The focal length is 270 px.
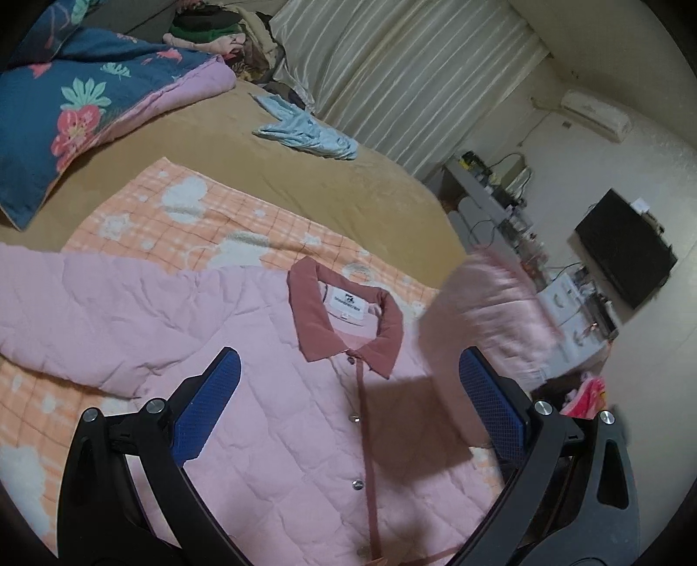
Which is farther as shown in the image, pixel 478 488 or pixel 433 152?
pixel 433 152

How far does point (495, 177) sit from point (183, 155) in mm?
2864

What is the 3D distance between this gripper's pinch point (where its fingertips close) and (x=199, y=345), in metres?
0.24

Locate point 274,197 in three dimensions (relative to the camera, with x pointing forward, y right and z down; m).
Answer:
(0.630, -0.182, -0.199)

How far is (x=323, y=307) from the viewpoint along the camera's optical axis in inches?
17.30

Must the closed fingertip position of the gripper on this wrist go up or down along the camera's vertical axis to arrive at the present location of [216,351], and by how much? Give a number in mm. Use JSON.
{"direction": "down", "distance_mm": 55}

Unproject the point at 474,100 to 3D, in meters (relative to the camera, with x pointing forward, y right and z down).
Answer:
(2.079, 1.295, -1.811)

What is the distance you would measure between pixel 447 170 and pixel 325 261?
265.3 centimetres

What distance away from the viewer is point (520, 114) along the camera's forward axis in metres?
2.16

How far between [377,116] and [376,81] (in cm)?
36.9

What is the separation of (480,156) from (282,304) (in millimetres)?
3096

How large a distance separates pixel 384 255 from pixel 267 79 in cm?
210.9

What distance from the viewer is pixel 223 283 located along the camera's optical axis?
0.37 metres

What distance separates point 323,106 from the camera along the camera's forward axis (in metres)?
2.18

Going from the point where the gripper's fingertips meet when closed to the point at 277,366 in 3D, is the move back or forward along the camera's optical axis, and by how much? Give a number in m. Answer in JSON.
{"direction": "forward", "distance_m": 0.200}

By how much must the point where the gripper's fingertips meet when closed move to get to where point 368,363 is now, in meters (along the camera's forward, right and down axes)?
(0.301, 0.035, 0.109)

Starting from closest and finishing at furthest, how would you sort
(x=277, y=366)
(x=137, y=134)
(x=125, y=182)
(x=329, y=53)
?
(x=277, y=366) < (x=125, y=182) < (x=137, y=134) < (x=329, y=53)

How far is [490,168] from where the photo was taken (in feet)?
8.54

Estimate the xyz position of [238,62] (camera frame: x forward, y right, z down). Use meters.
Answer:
(1.295, -0.758, -1.495)

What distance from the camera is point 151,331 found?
0.816 feet

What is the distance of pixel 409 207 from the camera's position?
116.4 centimetres

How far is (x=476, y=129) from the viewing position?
2.37 meters

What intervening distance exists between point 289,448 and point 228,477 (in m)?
0.08

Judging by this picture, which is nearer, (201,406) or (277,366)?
(201,406)

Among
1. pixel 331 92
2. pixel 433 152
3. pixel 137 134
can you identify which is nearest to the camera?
pixel 137 134

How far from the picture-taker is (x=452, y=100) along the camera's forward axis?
2.11m

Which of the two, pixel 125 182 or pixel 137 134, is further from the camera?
pixel 137 134
